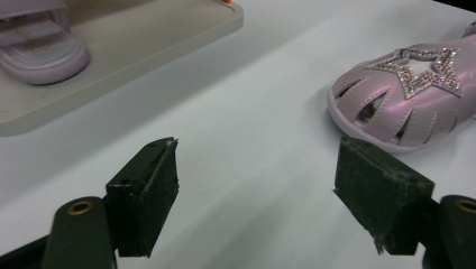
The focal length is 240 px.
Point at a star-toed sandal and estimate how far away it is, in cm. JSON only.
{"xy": [404, 95], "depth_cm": 13.3}
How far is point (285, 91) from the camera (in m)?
0.196
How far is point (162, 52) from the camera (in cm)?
20.8
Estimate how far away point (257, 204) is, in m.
0.136
